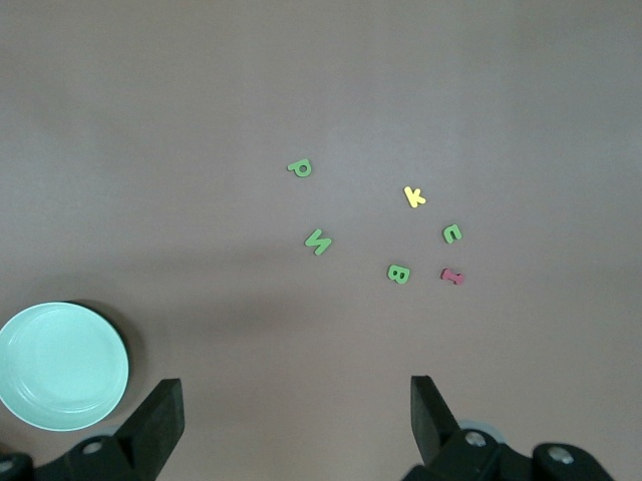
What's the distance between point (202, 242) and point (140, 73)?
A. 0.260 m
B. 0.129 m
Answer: A
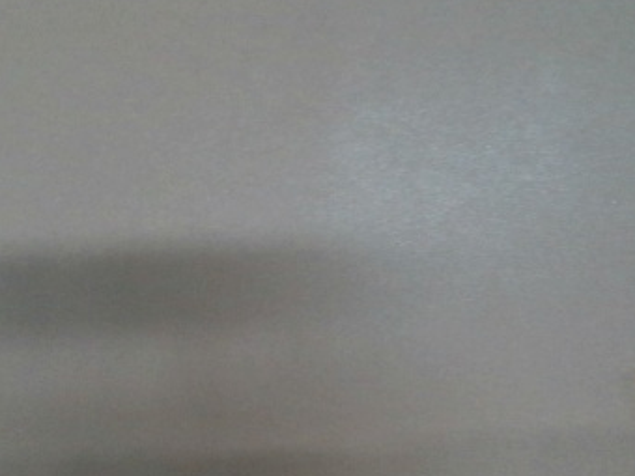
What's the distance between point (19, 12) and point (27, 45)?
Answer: 0.012 m
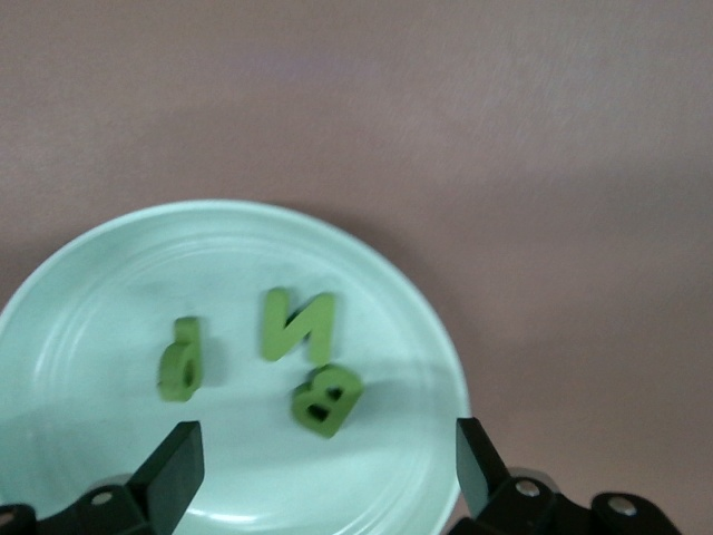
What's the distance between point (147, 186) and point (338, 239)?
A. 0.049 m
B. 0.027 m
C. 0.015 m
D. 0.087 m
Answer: D
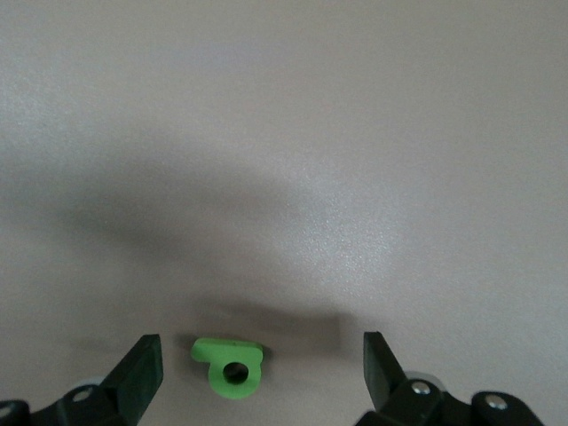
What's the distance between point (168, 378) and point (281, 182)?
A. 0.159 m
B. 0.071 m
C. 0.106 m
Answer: C
